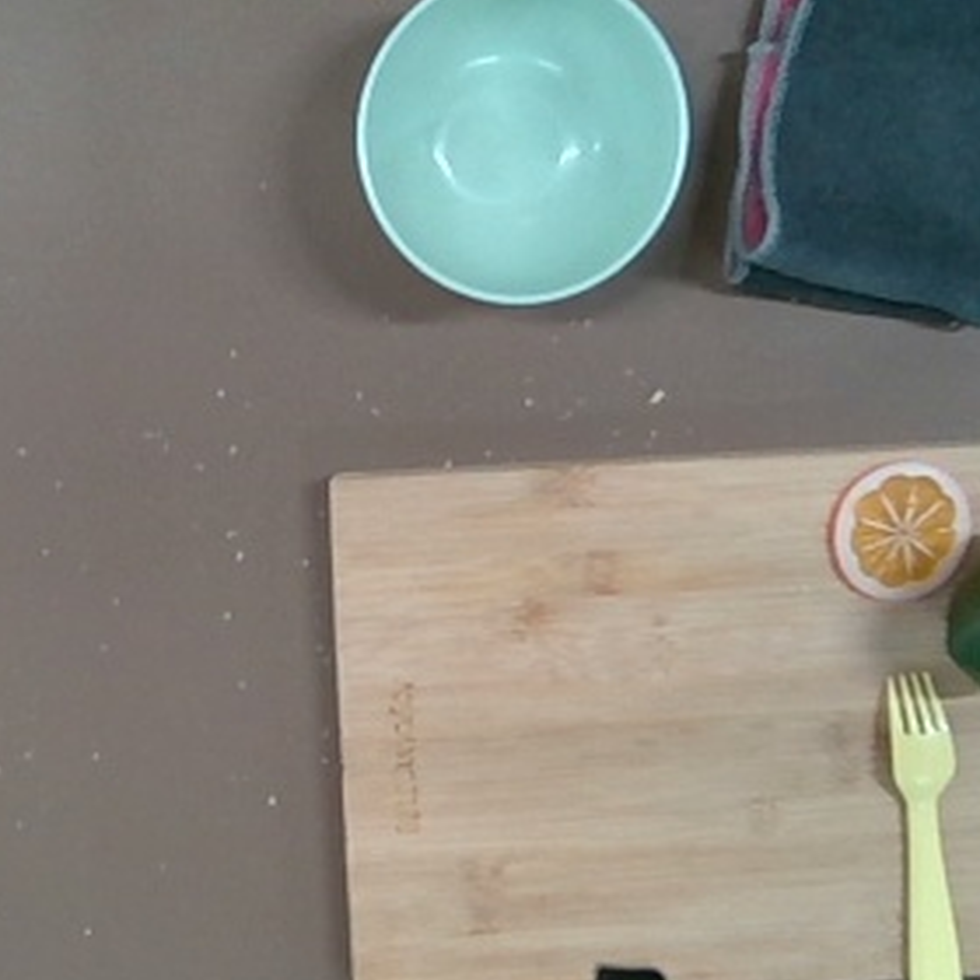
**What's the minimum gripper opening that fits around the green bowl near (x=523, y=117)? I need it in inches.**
4.7 in

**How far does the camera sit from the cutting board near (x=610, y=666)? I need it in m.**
I'd say 0.566 m.

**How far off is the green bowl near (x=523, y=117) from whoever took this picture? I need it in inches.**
Roughly 20.5 in from the viewpoint.

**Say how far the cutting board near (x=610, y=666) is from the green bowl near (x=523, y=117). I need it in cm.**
22.6 cm or so.

